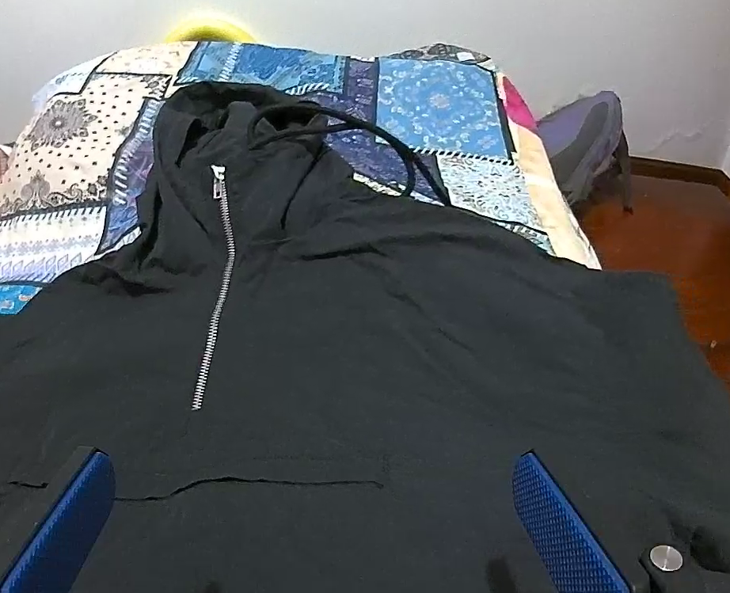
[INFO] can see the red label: NO
[INFO] nearer the camera, point [486, 515] or point [205, 380]: point [486, 515]
[INFO] Distance (point [264, 111], point [317, 146]) (meters): 0.063
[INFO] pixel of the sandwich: not in this picture
[INFO] metal half-zip pixel: [218, 308]
